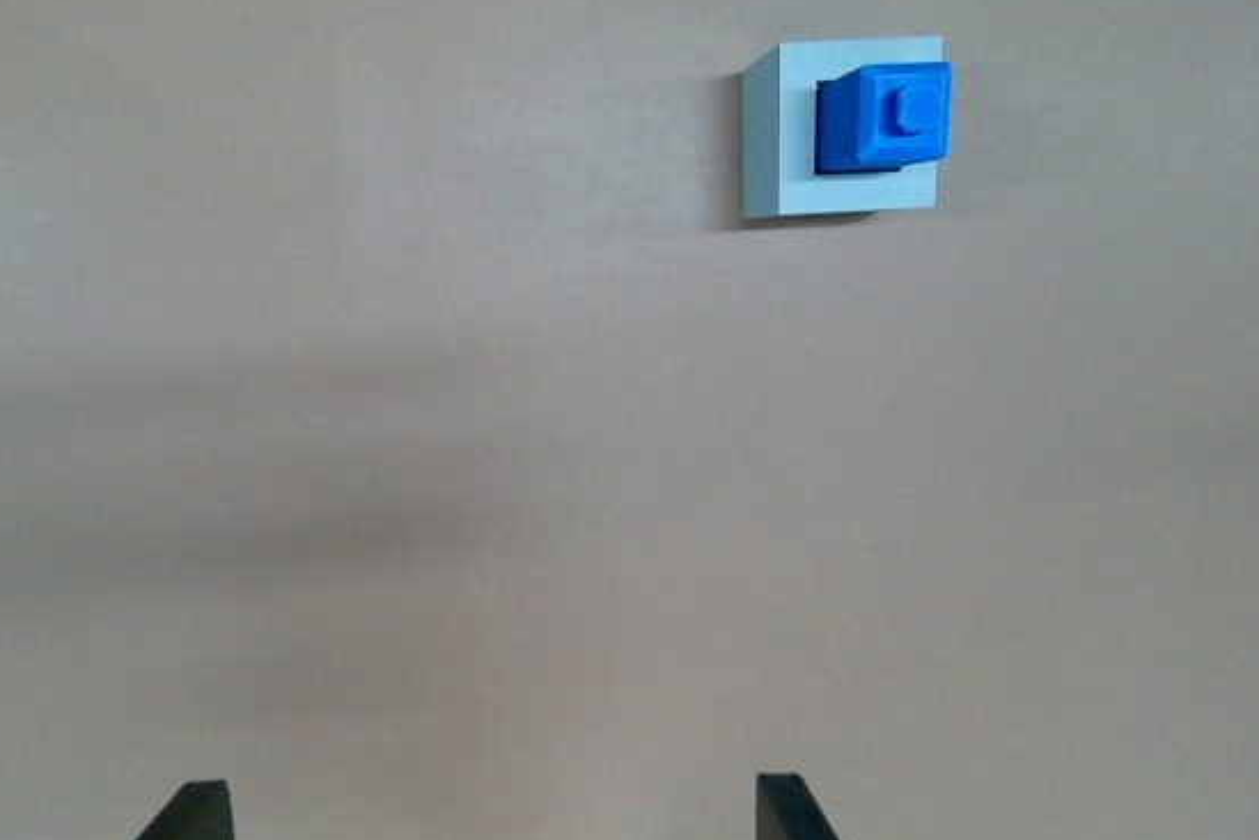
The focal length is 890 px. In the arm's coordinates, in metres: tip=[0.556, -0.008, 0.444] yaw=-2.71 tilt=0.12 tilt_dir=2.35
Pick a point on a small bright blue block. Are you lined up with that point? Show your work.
Small bright blue block: at (886, 111)
Where the gripper would land: (518, 388)
Gap right in the image ~ 0.188 m
Gap up in the image ~ 0.153 m
Image right, in the arm's axes = (cos(yaw), sin(yaw)) = (cos(-2.71), sin(-2.71)) = (-0.908, -0.418)
Image up, in the arm's axes = (-sin(yaw), cos(yaw)) = (0.418, -0.908)
Move = gap right * image right + gap up * image up = 0.188 * (-0.908, -0.418) + 0.153 * (0.418, -0.908) = (-0.107, -0.218) m
New position = tip + move = (0.556, -0.008) + (-0.107, -0.218) = (0.449, -0.226) m
Distance to move = sqrt((-0.107)**2 + (-0.218)**2) = 0.243 m
Lined up (within 0.02 m)? 0.243 >= 0.02, so no
